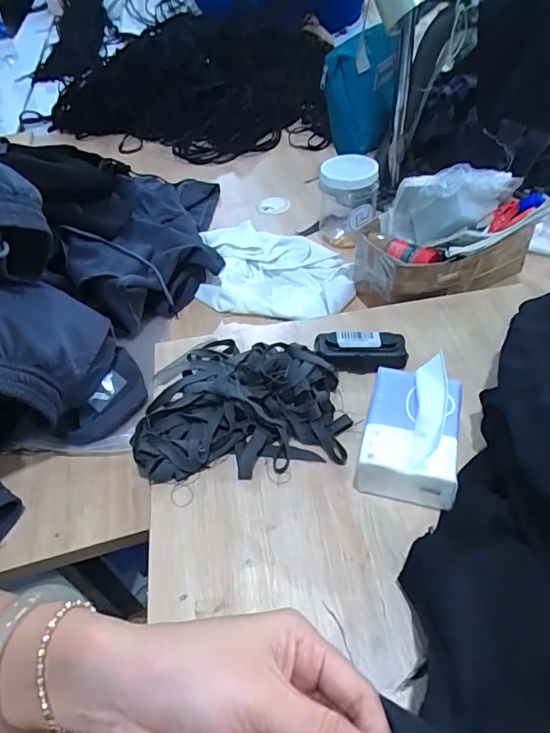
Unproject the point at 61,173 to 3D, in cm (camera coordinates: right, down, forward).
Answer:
(-29.6, -26.8, 66.5)

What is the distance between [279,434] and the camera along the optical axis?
502 mm

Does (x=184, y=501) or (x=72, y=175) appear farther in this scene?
(x=72, y=175)

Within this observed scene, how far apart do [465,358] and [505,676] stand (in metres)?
0.353

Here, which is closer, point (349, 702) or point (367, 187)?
point (349, 702)

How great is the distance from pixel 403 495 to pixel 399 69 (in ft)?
2.260

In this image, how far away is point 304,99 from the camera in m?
1.181

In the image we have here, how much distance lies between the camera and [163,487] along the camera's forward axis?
0.485 metres

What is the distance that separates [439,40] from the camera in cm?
73.9

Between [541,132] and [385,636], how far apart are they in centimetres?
87.1

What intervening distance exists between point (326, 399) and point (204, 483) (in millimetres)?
154

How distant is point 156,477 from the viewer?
486 mm

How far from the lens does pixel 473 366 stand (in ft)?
1.926

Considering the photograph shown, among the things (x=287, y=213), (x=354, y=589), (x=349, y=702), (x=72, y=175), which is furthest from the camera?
(x=287, y=213)

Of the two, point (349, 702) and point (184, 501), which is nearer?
point (349, 702)

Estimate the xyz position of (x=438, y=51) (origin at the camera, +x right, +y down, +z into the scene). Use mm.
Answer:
(258, -496, 756)

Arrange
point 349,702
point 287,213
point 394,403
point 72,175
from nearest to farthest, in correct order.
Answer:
point 349,702 < point 394,403 < point 72,175 < point 287,213

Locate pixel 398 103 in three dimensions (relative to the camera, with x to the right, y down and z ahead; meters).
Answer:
(0.210, -0.445, 0.812)

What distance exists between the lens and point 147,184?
85.1 centimetres

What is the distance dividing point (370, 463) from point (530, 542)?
14.0 centimetres

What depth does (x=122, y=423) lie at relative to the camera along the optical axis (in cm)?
58.4

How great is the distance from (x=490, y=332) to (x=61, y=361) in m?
0.509

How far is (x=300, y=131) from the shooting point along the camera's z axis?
3.689 feet
